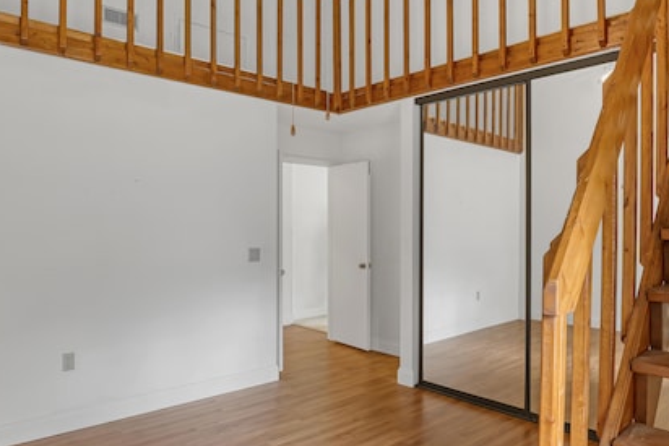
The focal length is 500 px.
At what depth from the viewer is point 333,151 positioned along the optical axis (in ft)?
19.2

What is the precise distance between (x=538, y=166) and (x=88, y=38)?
10.9 ft

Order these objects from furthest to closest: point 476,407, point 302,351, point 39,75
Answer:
1. point 302,351
2. point 476,407
3. point 39,75

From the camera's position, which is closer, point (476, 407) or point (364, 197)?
point (476, 407)

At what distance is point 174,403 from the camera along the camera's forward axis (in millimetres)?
3833

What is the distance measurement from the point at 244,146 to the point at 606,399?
3.36 m

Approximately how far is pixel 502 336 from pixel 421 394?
831 mm

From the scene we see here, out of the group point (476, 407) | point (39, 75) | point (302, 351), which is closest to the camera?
point (39, 75)

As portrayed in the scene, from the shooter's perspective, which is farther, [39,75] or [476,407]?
[476,407]

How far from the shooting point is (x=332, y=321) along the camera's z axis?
232 inches

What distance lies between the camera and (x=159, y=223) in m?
3.80

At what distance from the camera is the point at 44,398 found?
3.24 m

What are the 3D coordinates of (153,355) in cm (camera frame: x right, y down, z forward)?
(-138, 101, 374)

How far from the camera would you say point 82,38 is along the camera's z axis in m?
3.43

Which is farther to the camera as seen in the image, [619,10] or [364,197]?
[364,197]

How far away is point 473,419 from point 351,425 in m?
0.90

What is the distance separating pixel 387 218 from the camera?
546cm

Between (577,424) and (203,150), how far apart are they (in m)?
3.34

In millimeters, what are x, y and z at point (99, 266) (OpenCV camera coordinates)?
(-1682, 313, 3497)

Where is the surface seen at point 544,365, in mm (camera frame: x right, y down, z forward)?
(571, 389, 1376)

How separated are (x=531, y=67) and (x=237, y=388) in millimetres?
3417

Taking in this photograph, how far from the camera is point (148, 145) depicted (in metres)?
3.74

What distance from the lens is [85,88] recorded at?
3.45 m
